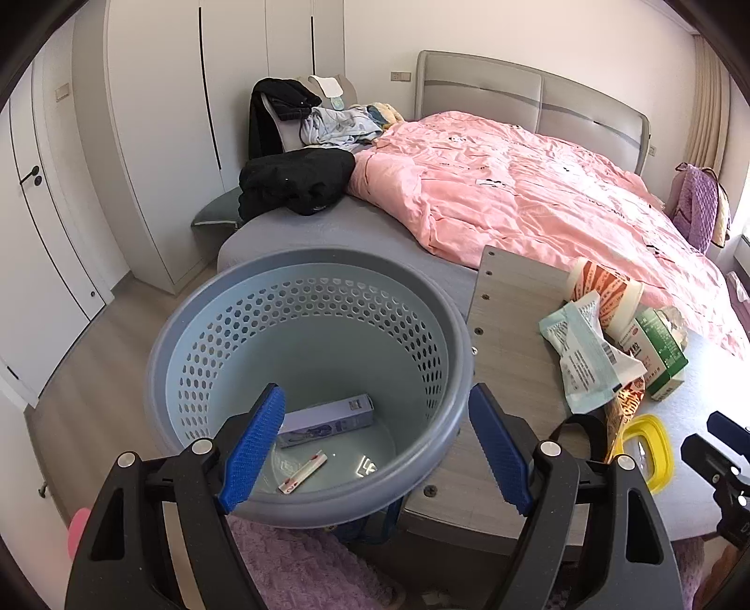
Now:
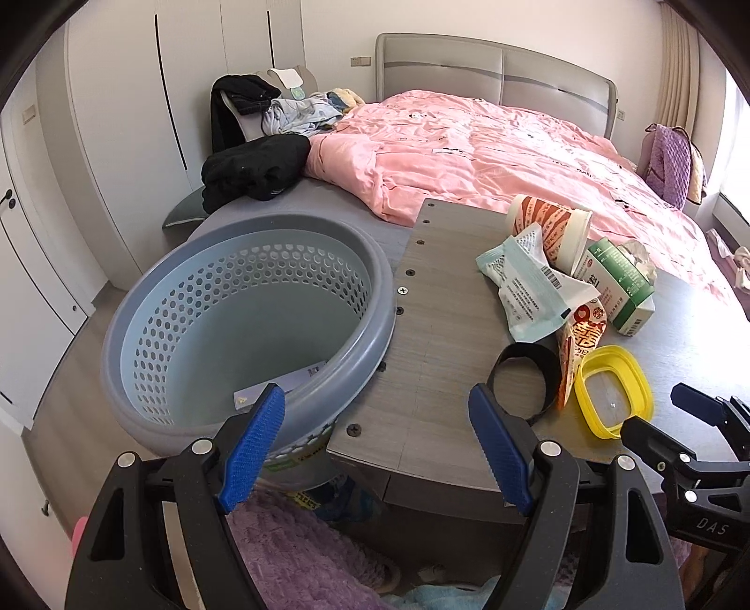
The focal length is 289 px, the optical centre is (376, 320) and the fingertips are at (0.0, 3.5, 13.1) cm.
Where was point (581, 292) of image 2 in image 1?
[632, 367]
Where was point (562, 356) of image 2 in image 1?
[609, 427]
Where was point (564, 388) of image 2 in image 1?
[608, 454]
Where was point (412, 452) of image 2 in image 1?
[481, 511]
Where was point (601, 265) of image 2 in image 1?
[645, 335]
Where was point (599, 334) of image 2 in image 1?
[637, 403]
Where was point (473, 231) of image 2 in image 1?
[532, 287]
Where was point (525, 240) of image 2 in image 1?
[587, 310]
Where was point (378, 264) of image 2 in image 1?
[458, 328]
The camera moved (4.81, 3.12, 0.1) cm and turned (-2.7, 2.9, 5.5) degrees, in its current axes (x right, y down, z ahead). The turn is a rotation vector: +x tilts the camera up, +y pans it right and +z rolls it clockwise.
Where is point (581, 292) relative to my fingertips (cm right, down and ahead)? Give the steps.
Same point in image 1: (632, 367)
Lens distortion: too large to triangulate
Depth by eye ≈ 16.8 cm
Right of the camera ≈ 14.7 cm
Down from the camera ≈ -2.0 cm
From the fingertips = (right, down, depth) − fingertips = (14.7, -2.0, 16.8) − (0.0, 3.5, 13.1) = (14.7, -5.5, 3.7) cm
Is that point where the fingertips would close? no
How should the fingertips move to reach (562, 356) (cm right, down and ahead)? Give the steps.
Same point in image 1: (609, 427)
Lens distortion: too large to triangulate
Depth by eye ≈ 15.8 cm
Right of the camera ≈ 12.0 cm
Down from the camera ≈ 2.3 cm
From the fingertips = (right, down, depth) − fingertips = (12.0, 2.3, 15.8) − (0.0, 3.5, 13.1) = (12.0, -1.2, 2.7) cm
Is that point where the fingertips would close? no
